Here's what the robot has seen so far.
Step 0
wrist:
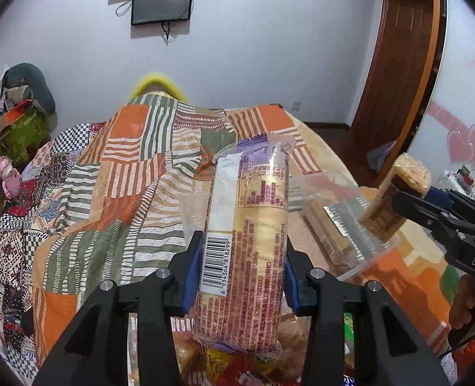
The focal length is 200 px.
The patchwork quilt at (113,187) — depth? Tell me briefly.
It's 42.7 cm away.
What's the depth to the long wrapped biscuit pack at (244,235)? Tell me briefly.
8.8 cm, roughly.
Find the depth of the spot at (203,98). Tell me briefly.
Approximately 140.0 cm.
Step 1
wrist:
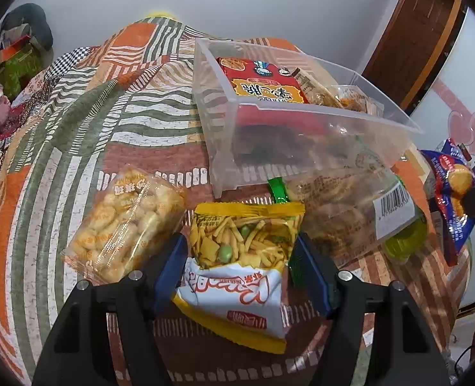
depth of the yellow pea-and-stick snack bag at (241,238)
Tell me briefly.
Close to 9.6 cm.
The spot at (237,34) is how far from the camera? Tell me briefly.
I'd estimate 116.1 cm.
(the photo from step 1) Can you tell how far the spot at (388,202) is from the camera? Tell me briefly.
9.3 cm or so.
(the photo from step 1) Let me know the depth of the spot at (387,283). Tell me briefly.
Close to 10.8 cm.
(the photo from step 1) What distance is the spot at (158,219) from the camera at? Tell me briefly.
I'd say 10.1 cm.
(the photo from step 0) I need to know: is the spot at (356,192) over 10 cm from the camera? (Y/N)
Y
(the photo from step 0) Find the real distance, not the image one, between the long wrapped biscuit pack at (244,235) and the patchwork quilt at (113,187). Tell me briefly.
Around 46.6 cm.
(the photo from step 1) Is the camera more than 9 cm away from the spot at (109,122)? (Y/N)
Y
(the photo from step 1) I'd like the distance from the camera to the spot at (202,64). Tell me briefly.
13.6 cm from the camera.
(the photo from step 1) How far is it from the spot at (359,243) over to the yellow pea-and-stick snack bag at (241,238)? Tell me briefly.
Around 7.0 cm, point to point.
